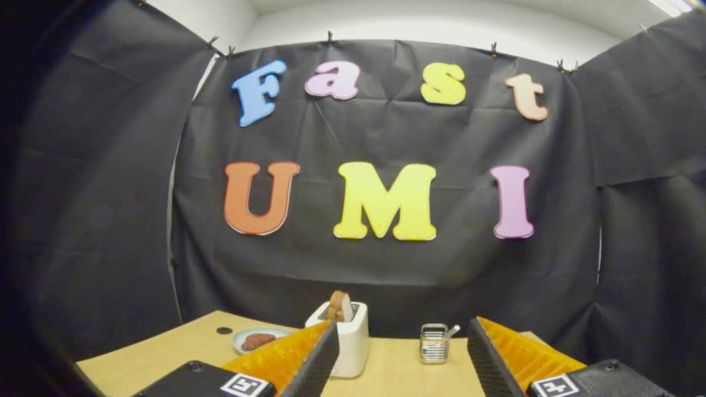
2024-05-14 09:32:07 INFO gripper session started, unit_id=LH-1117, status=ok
**camera to point (x=382, y=73) distance pls
I need it in centimeters.**
Close to 101.9 cm.

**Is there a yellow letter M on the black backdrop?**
Yes, a yellow letter M is on the black backdrop.

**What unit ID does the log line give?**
The log line gives the unit ID as LH-1117.

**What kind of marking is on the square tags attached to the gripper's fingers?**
A black and white blocky pattern

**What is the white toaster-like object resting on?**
It is resting on the pale wooden table.

**Pick the farther one: the pale wooden table near (x=397, y=388) or point (x=376, y=65).**
Point (x=376, y=65) is farther.

